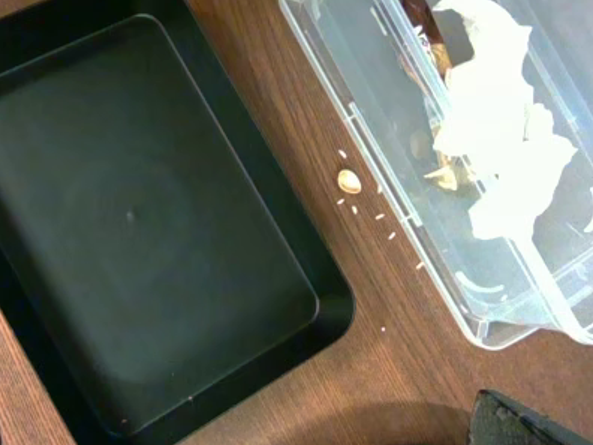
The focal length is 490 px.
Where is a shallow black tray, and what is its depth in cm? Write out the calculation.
Position in the image: (148, 250)
Endpoints: (12, 15), (235, 404)
Span in the image = √((235 − 12)² + (404 − 15)²) = 448 px
Real span ≈ 28.1 cm
Depth = focal length × real span / span in the image = 490 × 28.1 / 448 = 30.7 cm
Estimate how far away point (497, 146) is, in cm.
33.8
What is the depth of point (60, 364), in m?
0.308
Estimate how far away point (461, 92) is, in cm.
34.1
